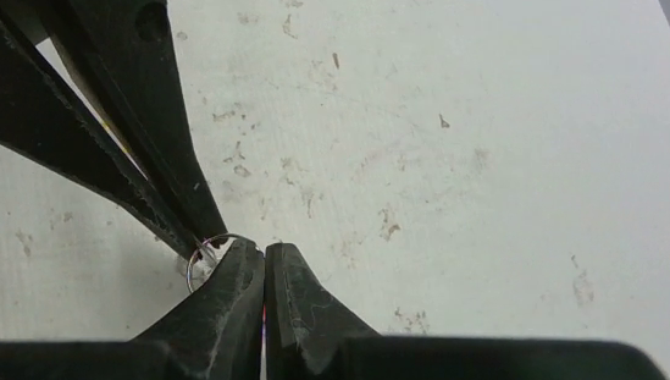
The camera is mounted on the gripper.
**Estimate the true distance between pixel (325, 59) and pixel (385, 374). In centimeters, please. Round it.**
36 centimeters

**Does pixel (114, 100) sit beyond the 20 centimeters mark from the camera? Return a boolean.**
False

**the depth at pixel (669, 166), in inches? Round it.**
19 inches

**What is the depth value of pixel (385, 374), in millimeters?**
33 millimeters

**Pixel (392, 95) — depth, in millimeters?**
394 millimeters

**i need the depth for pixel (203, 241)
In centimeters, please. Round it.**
15 centimeters

